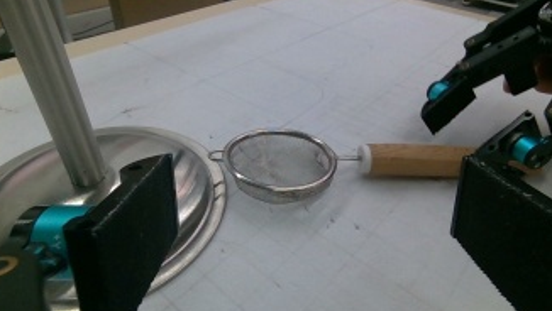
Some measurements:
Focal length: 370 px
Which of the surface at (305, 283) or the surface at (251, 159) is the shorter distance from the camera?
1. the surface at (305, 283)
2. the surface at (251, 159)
1
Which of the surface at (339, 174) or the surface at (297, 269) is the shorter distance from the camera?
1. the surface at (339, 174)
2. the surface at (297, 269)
2
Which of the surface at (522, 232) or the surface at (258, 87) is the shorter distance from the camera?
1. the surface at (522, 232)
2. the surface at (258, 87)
1
